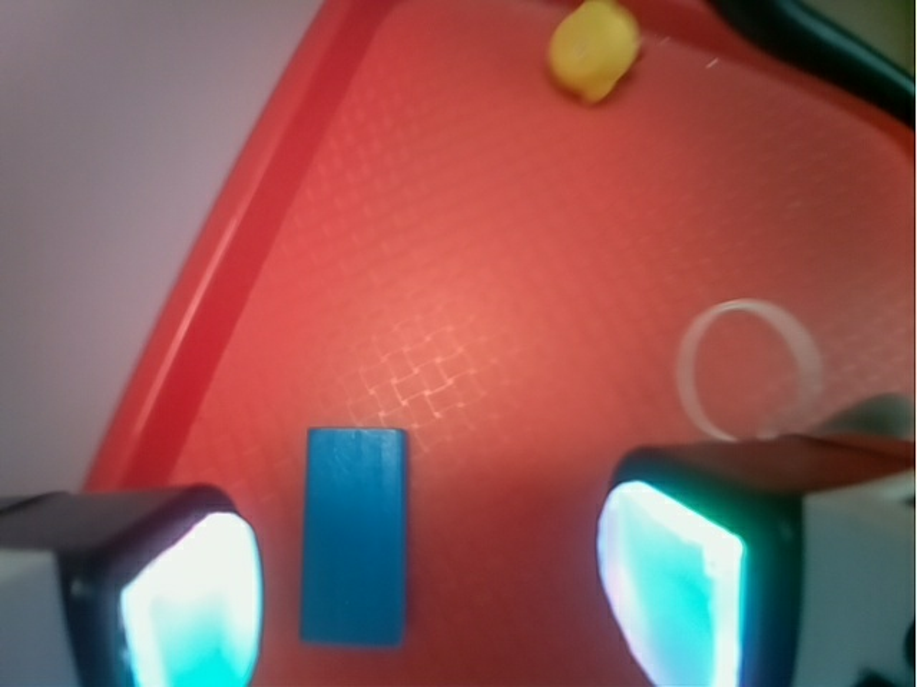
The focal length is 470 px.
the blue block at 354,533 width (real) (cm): 2.8
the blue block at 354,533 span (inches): 2.3
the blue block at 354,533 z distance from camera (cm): 13.2
